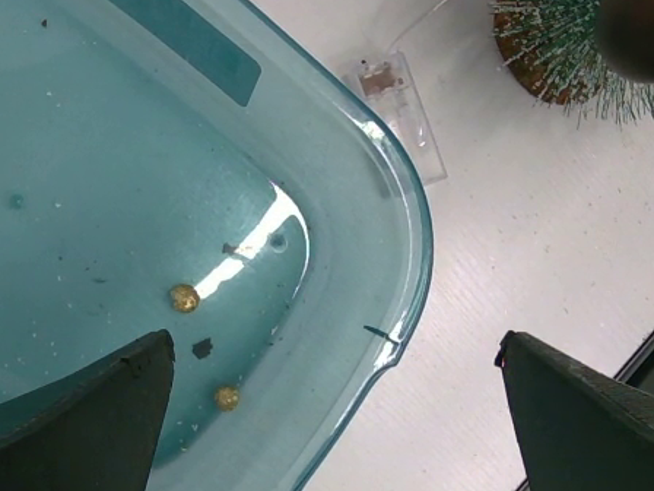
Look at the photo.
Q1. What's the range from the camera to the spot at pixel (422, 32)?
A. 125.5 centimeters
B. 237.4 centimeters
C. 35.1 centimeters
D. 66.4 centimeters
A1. C

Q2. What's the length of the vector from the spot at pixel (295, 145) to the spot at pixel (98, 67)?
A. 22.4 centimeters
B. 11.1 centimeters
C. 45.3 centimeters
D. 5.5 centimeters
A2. B

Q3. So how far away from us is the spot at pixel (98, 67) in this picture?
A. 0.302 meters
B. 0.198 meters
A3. A

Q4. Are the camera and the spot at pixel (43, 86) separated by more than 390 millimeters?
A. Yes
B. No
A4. B

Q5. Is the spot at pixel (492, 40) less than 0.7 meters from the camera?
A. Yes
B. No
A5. A

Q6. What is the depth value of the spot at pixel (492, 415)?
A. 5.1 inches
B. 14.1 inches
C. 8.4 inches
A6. B

